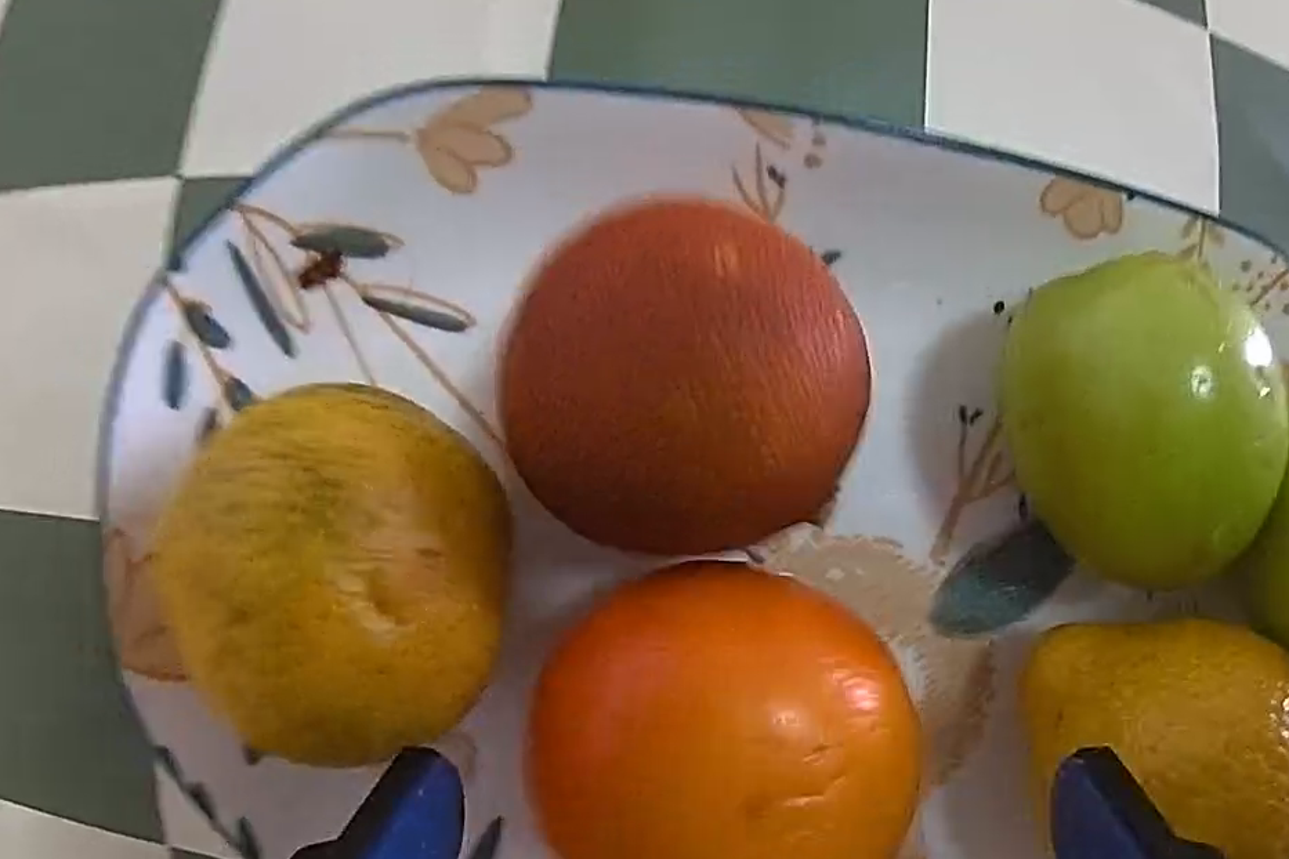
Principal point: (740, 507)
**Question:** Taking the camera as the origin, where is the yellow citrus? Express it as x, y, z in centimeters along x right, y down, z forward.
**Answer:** [-5.4, 0.7, 10.0]

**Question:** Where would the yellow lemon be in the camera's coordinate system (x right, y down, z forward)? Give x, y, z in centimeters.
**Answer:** [7.3, 3.5, 12.5]

